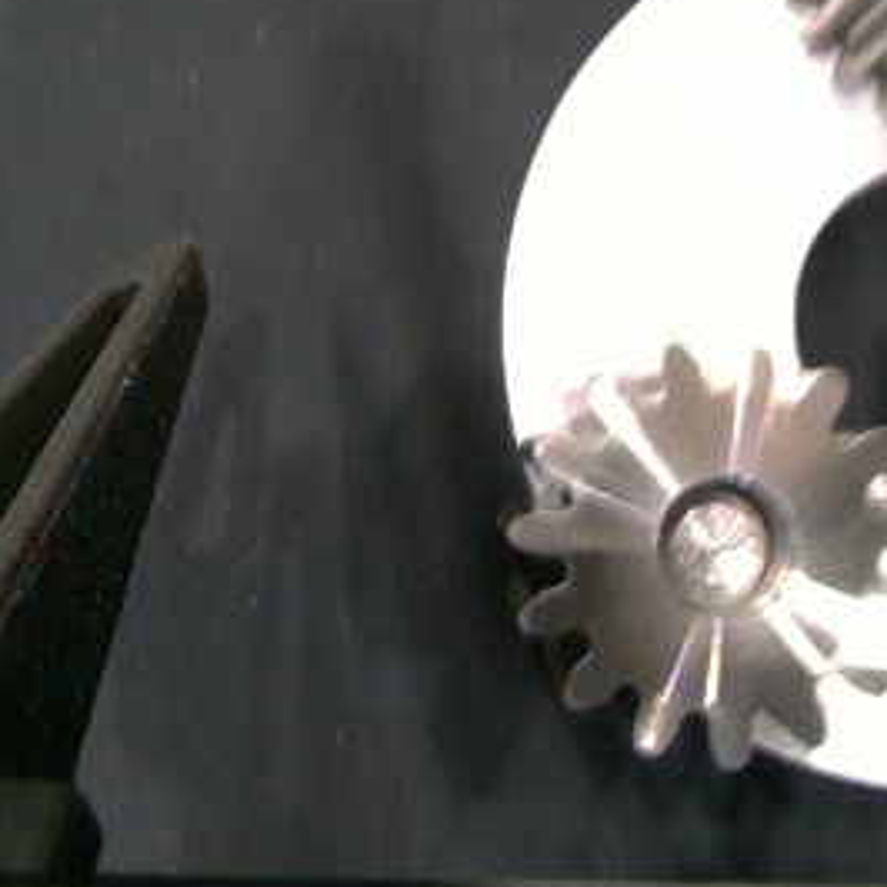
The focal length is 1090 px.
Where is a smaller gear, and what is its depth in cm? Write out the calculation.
Pixel: (711, 525)
Endpoints: (683, 722), (753, 355)
Apparent size = sqrt((753 - 683)^2 + (722 - 355)^2) = 374 px
True size: about 4.3 cm
Distance = focal length * true size / apparent size = 1090 * 4.3 / 374 = 12.5 cm
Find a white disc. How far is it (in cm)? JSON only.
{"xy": [705, 148], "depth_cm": 17.0}
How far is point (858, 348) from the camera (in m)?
0.174
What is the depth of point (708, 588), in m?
0.125
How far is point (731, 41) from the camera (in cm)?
17.2
